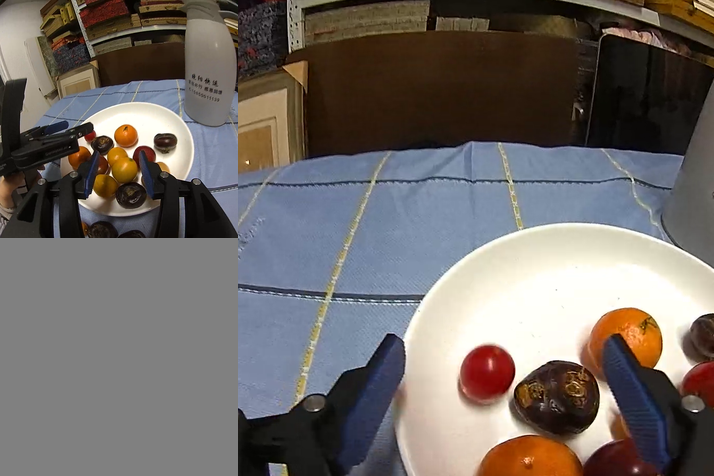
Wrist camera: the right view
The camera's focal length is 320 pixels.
the dark wrinkled fruit at x=556, y=395/the blue checked tablecloth at x=298, y=238 closer to camera:
The dark wrinkled fruit.
closer to camera (the white plate at x=559, y=257 vs the small red tomato at x=486, y=373):
The small red tomato.
the small red tomato at x=486, y=373 grasp width:
1.1 in.
